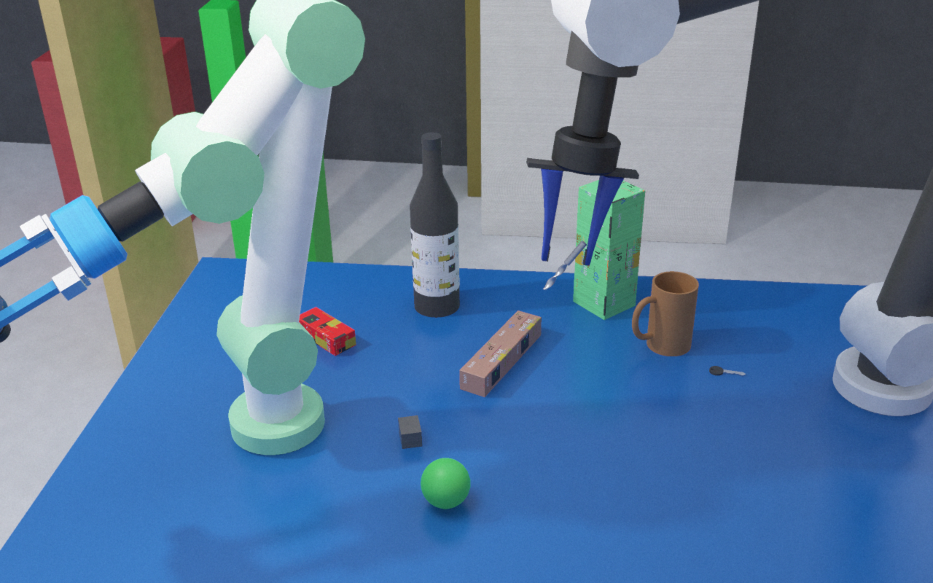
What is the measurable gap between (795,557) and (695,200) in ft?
7.796

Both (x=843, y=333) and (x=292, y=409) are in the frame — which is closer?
(x=292, y=409)

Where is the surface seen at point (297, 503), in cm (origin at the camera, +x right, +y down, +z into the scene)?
(-21.4, 26.8, 126.3)

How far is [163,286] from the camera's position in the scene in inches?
117.87

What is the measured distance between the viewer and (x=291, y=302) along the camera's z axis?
1.273 m

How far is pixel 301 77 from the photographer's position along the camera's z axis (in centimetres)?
112.5

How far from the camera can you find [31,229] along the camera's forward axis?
1.118 m

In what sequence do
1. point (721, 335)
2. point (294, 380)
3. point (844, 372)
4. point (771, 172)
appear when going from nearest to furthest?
point (294, 380) → point (844, 372) → point (721, 335) → point (771, 172)

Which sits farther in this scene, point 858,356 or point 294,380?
point 858,356

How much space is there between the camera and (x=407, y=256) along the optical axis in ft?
11.354

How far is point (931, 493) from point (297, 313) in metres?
0.839

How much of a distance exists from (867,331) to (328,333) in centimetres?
78.5

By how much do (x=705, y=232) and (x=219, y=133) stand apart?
2.613m

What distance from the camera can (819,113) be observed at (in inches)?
148.50

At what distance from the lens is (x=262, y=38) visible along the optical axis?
3.757ft

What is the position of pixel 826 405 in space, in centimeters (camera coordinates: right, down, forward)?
(51.1, 16.2, 142.1)

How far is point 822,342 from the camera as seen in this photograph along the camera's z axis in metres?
1.558
